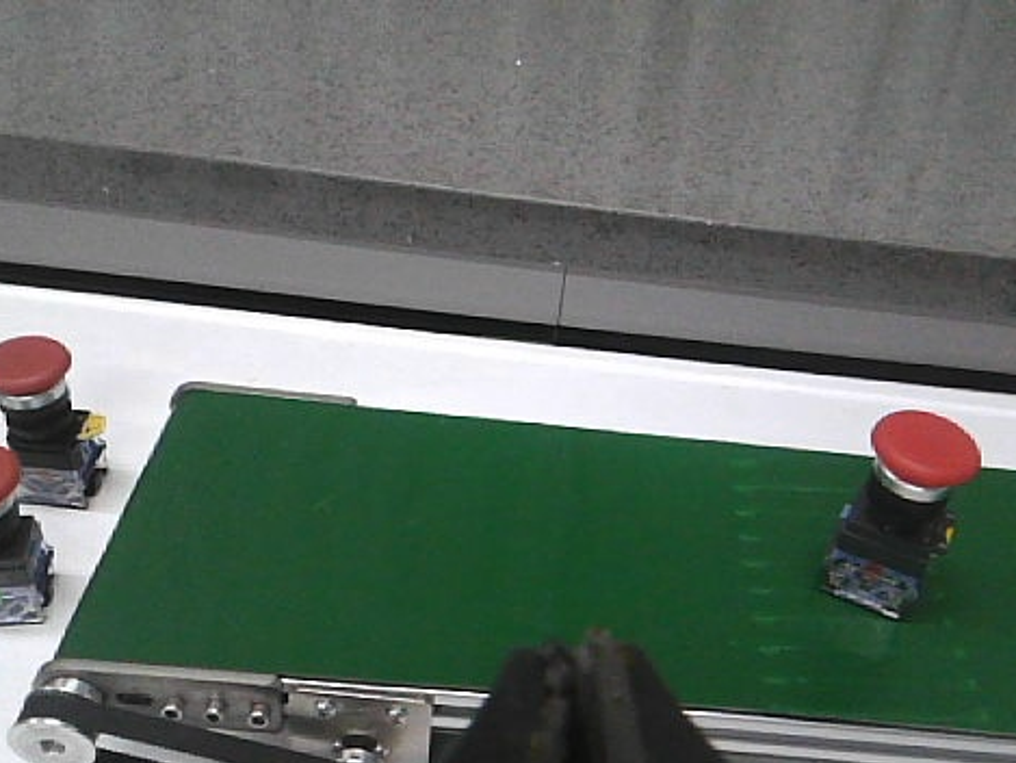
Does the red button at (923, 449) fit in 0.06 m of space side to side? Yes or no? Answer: yes
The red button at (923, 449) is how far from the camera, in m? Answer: Its depth is about 0.382 m.
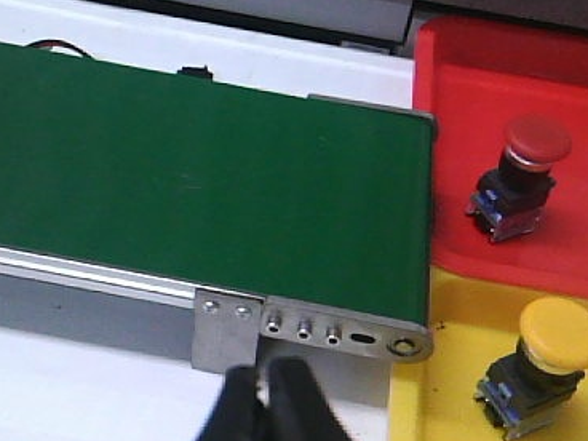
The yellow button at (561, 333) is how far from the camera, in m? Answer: Its depth is about 0.355 m.
